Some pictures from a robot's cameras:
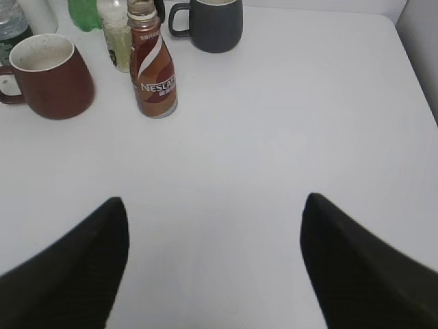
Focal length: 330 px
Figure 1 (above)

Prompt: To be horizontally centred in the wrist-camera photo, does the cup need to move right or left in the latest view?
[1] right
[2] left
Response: [1]

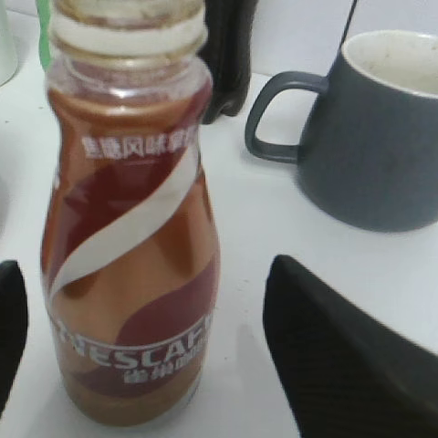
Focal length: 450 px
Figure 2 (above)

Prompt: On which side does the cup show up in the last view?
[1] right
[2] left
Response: [1]

